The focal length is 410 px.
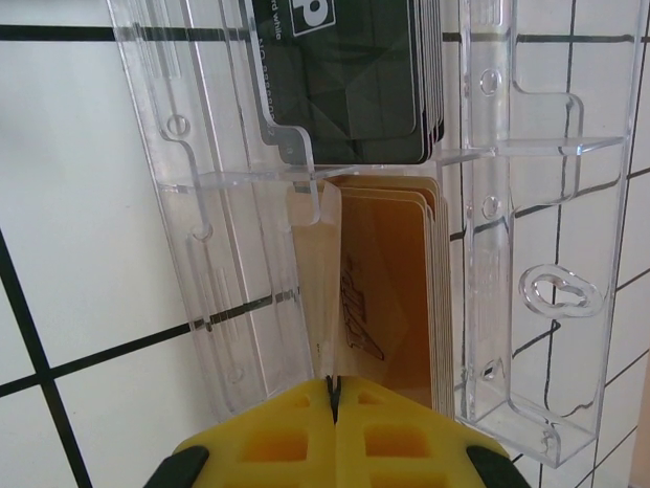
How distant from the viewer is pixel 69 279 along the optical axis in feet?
0.424

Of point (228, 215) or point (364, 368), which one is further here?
point (228, 215)

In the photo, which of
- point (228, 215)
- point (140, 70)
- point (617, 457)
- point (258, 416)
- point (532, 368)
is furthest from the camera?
point (617, 457)

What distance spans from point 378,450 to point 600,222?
0.320 metres

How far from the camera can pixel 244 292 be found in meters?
0.161

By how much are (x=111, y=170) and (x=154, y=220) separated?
21 millimetres

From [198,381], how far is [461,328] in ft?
0.509

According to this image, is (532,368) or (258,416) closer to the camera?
(258,416)

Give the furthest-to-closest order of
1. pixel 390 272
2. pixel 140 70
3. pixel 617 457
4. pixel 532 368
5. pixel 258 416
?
pixel 617 457 > pixel 532 368 > pixel 140 70 > pixel 390 272 > pixel 258 416

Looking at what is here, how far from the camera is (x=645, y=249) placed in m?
0.372

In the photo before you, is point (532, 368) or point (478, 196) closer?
point (478, 196)

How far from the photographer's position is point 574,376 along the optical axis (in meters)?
0.345

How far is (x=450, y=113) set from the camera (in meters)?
0.206

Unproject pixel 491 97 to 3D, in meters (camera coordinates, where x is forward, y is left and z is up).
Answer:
(0.220, -0.089, 0.078)

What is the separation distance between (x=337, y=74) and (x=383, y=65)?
13 mm

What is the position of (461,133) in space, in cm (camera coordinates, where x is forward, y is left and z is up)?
(21.3, -7.0, 5.7)

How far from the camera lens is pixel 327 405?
0.076 metres

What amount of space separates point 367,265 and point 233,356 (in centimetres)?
8.1

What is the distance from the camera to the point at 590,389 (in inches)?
14.51

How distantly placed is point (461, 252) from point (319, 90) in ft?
0.498

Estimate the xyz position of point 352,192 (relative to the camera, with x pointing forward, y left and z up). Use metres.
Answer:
(0.110, -0.007, 0.014)

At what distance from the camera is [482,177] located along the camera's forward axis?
22.8 cm

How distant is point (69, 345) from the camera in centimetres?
13.3
